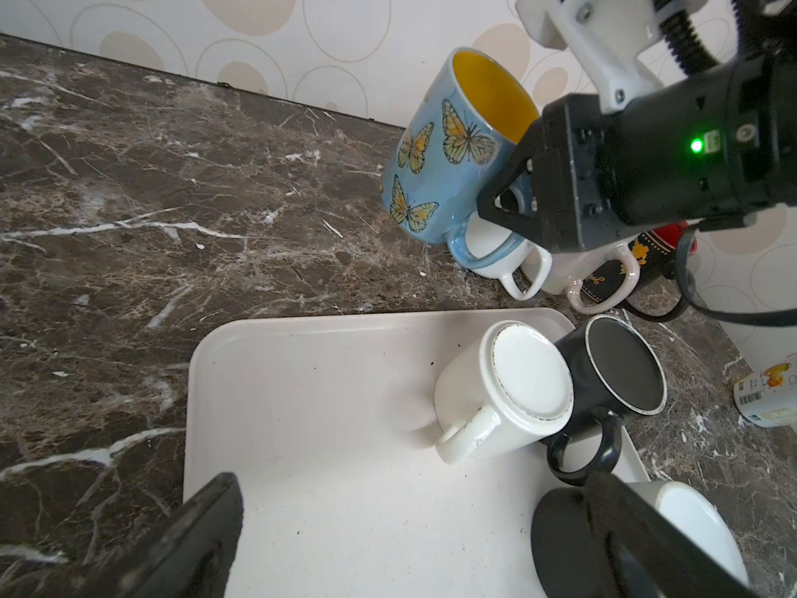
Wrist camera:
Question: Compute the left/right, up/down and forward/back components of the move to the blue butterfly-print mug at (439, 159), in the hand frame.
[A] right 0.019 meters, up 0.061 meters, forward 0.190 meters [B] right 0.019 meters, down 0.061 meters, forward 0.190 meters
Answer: [A]

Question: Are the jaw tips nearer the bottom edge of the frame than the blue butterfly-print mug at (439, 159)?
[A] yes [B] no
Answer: [A]

